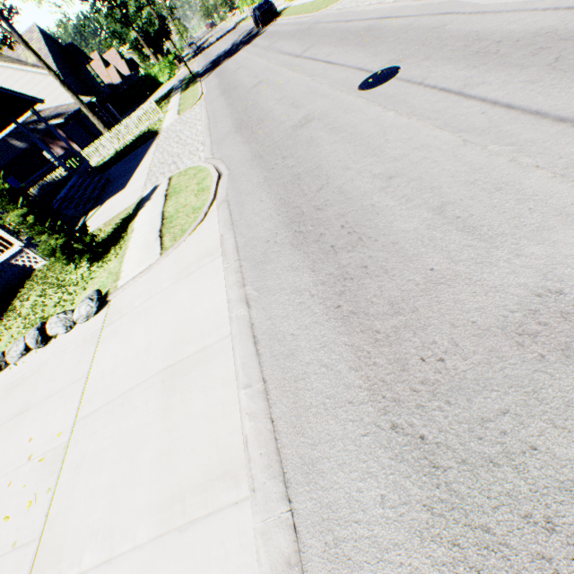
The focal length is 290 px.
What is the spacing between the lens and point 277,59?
615 inches

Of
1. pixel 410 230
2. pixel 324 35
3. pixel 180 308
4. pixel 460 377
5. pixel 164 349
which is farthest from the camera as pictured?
pixel 324 35

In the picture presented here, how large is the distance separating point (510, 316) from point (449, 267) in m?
0.84

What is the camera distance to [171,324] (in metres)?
5.25

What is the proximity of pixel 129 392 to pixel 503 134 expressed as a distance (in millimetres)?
7103

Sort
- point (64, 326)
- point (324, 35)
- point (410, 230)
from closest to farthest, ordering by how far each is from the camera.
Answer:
point (410, 230), point (64, 326), point (324, 35)

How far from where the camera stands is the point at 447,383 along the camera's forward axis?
8.89 ft

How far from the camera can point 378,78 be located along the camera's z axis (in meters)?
7.82

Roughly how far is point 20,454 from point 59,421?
0.87 m

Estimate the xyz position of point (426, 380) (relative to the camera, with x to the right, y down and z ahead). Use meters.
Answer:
(1.36, 0.92, 2.81)

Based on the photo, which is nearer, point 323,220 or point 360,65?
point 323,220

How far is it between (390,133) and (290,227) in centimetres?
289

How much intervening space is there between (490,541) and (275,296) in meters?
3.36

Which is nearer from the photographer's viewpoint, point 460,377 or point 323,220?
point 460,377

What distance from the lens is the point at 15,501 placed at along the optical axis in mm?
4422

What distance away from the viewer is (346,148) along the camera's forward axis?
6281mm

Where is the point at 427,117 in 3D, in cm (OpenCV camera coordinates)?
(273, -330, 558)

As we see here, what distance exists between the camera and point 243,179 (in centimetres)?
784

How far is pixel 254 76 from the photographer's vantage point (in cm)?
1572

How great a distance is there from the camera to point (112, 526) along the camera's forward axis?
132 inches

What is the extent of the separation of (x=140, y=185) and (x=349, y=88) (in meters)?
9.60

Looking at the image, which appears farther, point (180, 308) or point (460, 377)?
point (180, 308)

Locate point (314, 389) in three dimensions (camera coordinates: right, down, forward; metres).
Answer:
(0.31, 1.17, 3.28)
